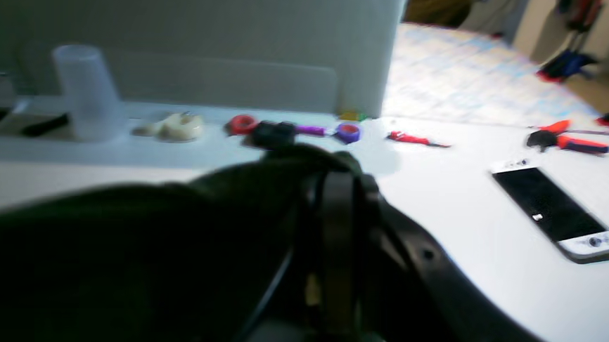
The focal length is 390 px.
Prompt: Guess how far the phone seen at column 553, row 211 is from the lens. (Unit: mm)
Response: 578 millimetres.

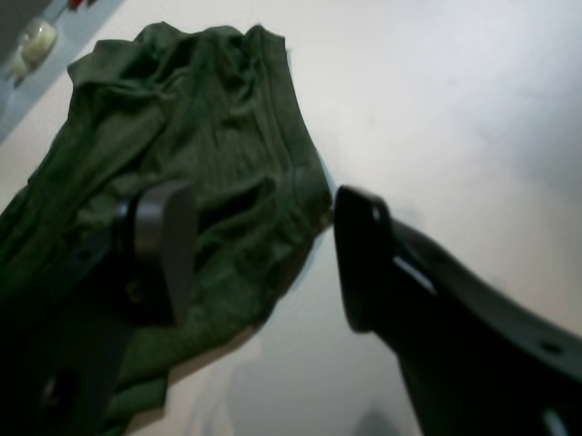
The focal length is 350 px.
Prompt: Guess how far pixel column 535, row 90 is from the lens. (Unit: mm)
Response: 167 millimetres.

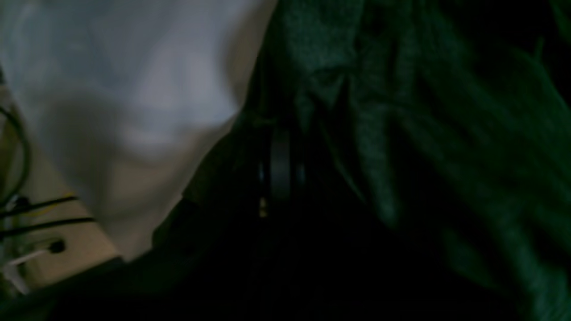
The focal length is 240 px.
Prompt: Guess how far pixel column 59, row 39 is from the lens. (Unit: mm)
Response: 149 millimetres.

